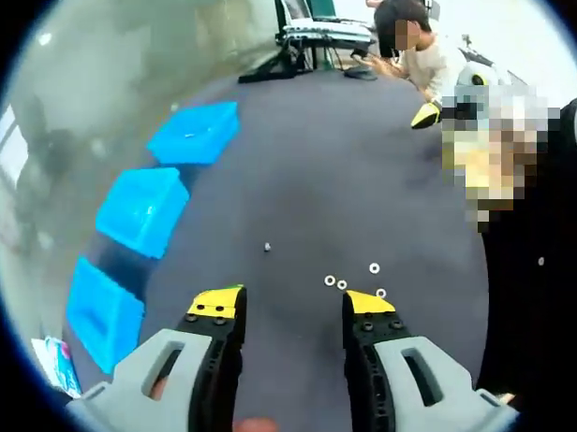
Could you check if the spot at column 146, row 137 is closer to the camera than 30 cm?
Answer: no
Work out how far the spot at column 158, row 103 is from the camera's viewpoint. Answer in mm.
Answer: About 404 mm from the camera.
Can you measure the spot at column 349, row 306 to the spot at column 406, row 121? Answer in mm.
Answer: Roughly 373 mm in a straight line.
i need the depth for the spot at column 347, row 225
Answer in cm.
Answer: Approximately 21.3 cm.
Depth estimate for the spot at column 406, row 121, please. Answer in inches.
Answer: It's 12.1 in away.
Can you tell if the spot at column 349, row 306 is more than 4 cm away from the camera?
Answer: yes
